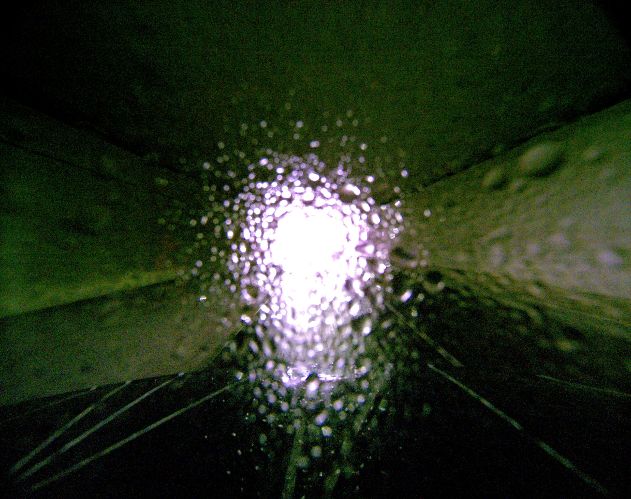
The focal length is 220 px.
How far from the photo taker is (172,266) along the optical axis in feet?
32.9

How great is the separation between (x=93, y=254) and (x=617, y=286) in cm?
1403

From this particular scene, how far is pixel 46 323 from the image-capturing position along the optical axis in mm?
4680

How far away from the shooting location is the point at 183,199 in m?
10.8

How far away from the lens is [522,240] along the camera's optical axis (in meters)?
8.17

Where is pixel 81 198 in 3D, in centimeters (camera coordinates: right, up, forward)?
(-642, 138, 617)

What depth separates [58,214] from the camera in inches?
221

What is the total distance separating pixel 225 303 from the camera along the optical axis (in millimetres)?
6419

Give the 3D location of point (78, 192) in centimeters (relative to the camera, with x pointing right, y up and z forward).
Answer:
(-644, 154, 609)

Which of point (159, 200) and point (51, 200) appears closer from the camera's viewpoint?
point (51, 200)

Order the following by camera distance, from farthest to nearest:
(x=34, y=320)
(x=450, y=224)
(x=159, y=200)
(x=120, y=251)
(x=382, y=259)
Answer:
(x=382, y=259), (x=450, y=224), (x=159, y=200), (x=120, y=251), (x=34, y=320)

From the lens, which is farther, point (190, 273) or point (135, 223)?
point (190, 273)

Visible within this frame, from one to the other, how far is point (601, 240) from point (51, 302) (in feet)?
46.1

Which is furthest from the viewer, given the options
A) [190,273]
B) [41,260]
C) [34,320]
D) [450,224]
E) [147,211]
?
[450,224]

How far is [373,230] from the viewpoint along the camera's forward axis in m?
29.8

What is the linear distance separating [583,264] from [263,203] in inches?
812

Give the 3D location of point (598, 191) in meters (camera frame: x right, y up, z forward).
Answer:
(7.54, 1.55, 5.96)

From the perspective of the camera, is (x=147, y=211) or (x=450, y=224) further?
(x=450, y=224)

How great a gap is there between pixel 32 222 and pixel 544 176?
1428cm

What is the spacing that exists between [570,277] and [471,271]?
422 centimetres

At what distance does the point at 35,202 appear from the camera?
16.9ft

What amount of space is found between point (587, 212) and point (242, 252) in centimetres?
1926

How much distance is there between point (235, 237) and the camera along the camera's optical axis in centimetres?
1782
